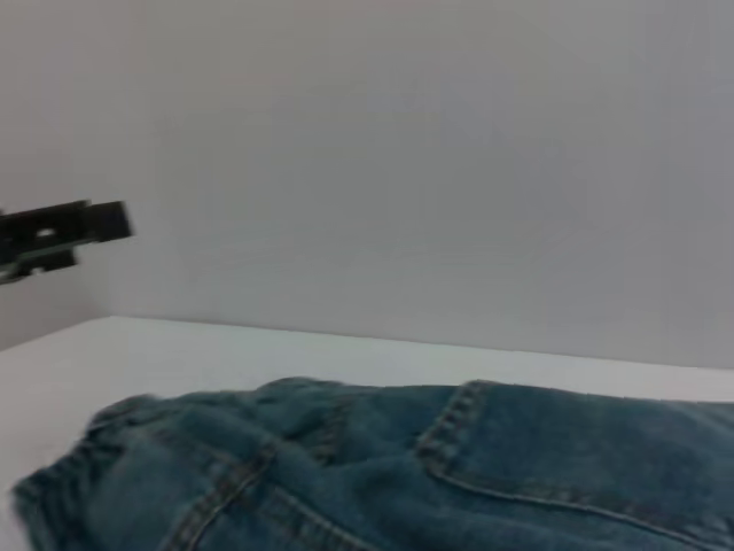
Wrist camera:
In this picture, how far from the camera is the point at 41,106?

0.713 meters

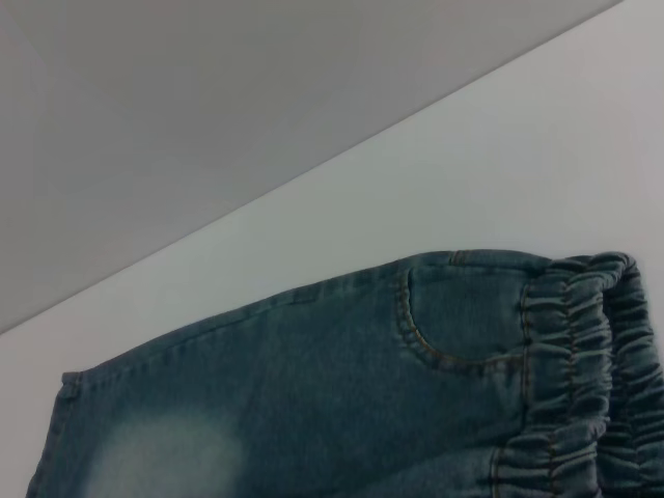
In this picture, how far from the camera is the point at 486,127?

0.430 meters

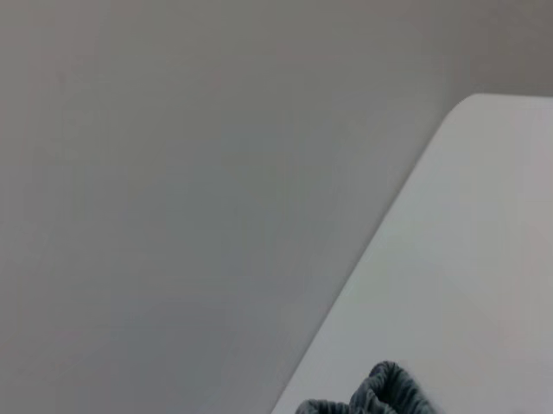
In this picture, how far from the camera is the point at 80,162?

0.350 meters

